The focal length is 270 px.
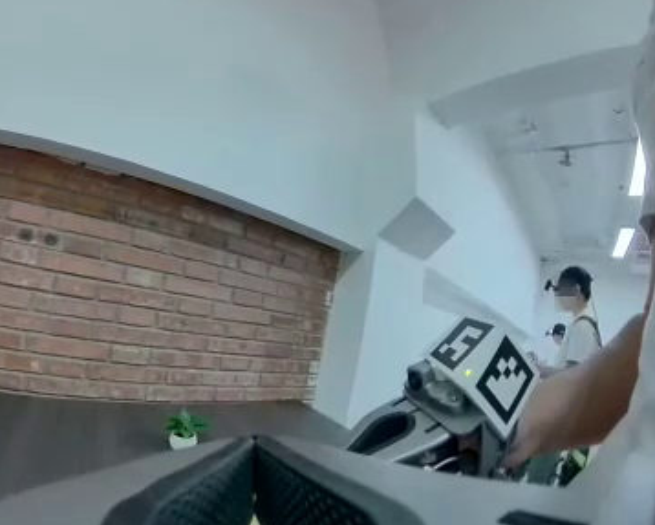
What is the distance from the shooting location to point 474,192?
2.211 metres

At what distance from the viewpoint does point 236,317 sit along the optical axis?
896 mm

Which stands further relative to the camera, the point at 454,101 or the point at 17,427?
the point at 454,101

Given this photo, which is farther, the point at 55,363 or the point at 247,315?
the point at 247,315

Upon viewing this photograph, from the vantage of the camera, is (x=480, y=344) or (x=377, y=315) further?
(x=377, y=315)

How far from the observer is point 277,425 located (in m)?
0.763

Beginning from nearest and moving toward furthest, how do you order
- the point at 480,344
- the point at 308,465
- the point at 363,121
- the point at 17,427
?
1. the point at 308,465
2. the point at 480,344
3. the point at 17,427
4. the point at 363,121

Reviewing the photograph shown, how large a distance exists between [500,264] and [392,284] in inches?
78.95

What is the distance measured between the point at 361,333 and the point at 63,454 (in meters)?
1.010

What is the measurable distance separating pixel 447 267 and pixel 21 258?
196.8cm

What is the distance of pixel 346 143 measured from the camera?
1139 mm

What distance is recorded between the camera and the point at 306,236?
1.139 metres

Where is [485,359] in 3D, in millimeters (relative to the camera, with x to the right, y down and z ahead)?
(124, 69, 202)

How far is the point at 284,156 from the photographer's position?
90.7 centimetres

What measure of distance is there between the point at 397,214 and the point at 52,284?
1.173 metres

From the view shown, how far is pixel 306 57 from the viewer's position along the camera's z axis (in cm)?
102.4

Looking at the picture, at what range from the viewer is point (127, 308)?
25.15 inches

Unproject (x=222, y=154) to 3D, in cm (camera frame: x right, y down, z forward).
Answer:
(-28.8, -32.2, 74.4)

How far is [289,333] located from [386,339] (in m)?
0.417

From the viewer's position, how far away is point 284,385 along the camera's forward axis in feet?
3.368

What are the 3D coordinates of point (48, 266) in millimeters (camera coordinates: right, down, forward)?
(-717, -15, 489)

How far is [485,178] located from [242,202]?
2462mm

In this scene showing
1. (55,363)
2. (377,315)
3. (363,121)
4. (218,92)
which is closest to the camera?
(55,363)
